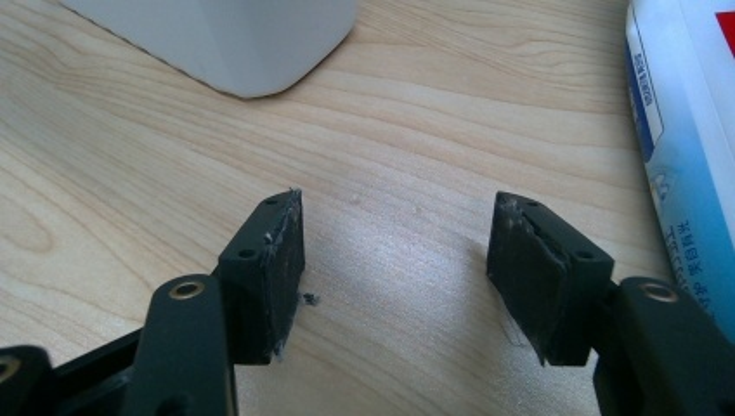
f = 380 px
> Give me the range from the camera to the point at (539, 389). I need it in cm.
9.3 centimetres
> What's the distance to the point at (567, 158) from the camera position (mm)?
127 millimetres
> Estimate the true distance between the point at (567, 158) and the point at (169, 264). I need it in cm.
13.1 centimetres
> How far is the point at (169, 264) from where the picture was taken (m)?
0.108 metres
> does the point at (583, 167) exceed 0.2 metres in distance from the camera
no
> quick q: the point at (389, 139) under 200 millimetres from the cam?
yes
